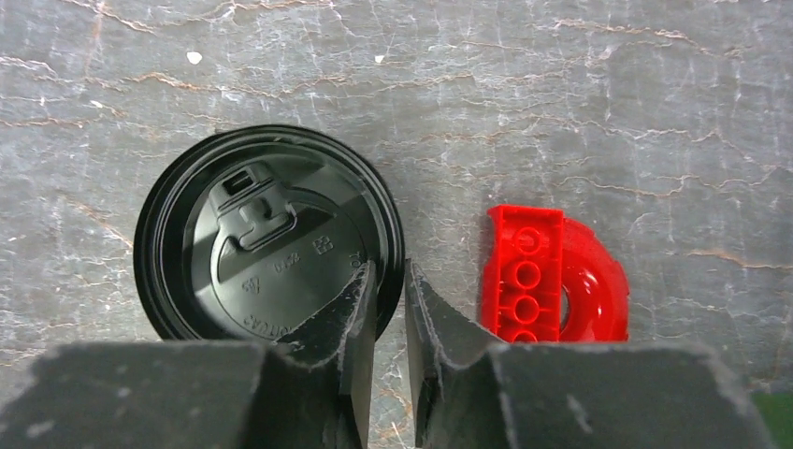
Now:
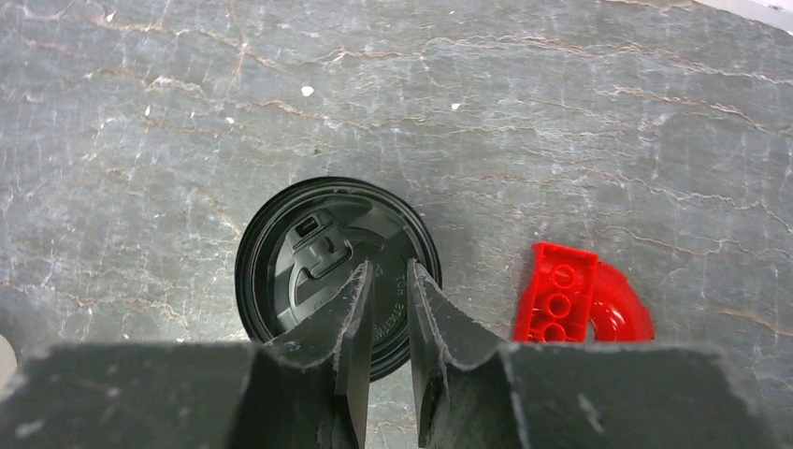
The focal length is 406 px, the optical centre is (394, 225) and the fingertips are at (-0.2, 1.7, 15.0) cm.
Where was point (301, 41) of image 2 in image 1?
out of view
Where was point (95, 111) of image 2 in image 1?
out of view
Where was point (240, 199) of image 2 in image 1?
[127, 203]
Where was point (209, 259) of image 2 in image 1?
[97, 284]
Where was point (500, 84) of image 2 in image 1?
[428, 28]
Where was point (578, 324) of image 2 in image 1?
[550, 292]
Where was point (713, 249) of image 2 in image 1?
[675, 188]
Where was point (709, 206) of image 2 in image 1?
[666, 142]
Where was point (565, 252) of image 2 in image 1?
[526, 212]
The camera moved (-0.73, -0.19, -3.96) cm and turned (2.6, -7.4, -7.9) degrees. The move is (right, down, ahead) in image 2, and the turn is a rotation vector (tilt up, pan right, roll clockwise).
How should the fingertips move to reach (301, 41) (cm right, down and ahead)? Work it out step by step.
Same point in image 1: out of view, so can't triangulate
Depth by eye ≈ 27.4 cm
Right of the camera = (x − centre x) × depth / focal length = (301 − 394) × 27.4 / 406 = -6.3 cm
Down from the camera = (y − centre y) × depth / focal length = (41 − 225) × 27.4 / 406 = -12.4 cm
Offset = (right, down, depth) − fingertips = (-6.3, -12.4, 27.4) − (-0.2, 1.7, 15.0) = (-6.1, -14.1, 12.4) cm
Between the fingers? no
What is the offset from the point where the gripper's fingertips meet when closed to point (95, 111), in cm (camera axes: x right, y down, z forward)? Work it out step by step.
Same point in image 1: out of view, so can't triangulate
Depth by eye ≈ 27.7 cm
Right of the camera ≈ -20.7 cm
Down from the camera ≈ -7.9 cm
Offset = (right, down, depth) − fingertips = (-20.7, -7.9, 27.7) − (-0.2, 1.7, 15.0) = (-20.5, -9.6, 12.7) cm
Between the fingers? no
